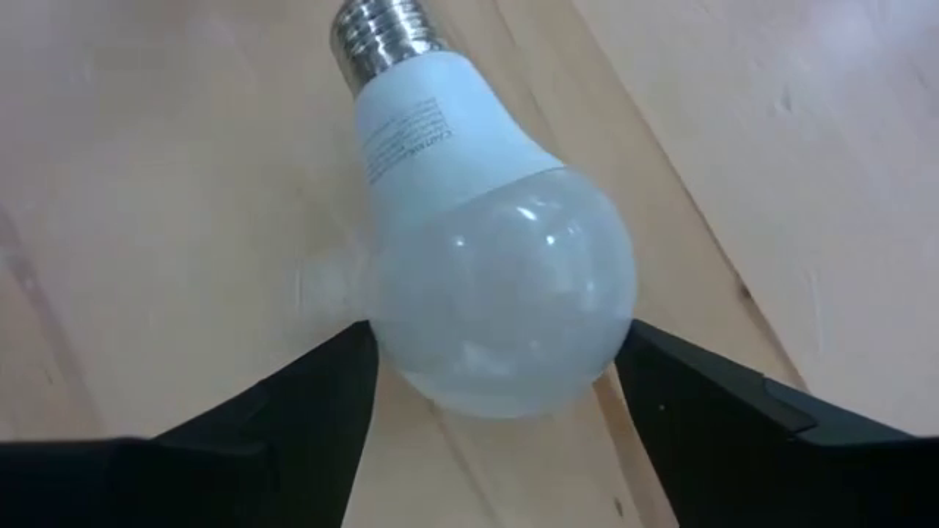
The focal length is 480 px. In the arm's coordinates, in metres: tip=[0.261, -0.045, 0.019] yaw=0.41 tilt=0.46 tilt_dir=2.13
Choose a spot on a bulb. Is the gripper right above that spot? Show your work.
Bulb: at (492, 286)
Where the gripper would land: (515, 345)
Error right in the image ≈ -0.005 m
Error up in the image ≈ 0.013 m
Image right, in the arm's axes = (cos(yaw), sin(yaw)) = (cos(0.41), sin(0.41)) = (0.917, 0.399)
Image up, in the arm's axes = (-sin(yaw), cos(yaw)) = (-0.399, 0.917)
Move = error right * image right + error up * image up = -0.005 * (0.917, 0.399) + 0.013 * (-0.399, 0.917) = (-0.010, 0.010) m
New position = tip + move = (0.261, -0.045) + (-0.010, 0.010) = (0.251, -0.035) m
Length of the move = sqrt((-0.010)^2 + 0.010^2) = 0.014 m
Lined up (within 0.02 m)? 0.014 < 0.02, so yes
